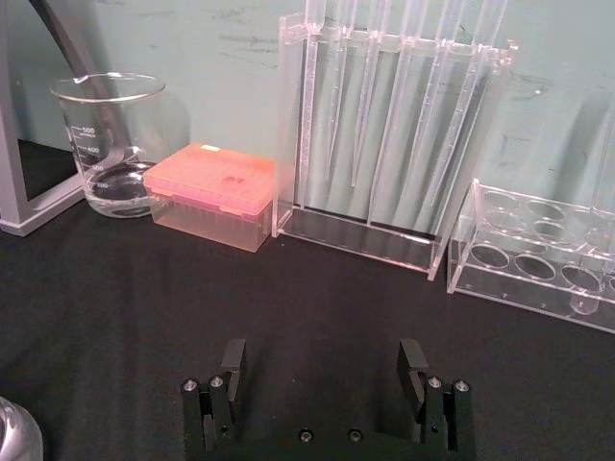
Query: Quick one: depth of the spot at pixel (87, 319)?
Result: ~26.9 cm.
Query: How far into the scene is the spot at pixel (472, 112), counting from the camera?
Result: ~30.5 cm.
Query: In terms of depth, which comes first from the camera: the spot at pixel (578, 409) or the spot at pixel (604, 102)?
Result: The spot at pixel (578, 409).
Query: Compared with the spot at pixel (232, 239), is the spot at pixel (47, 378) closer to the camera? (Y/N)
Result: Y.
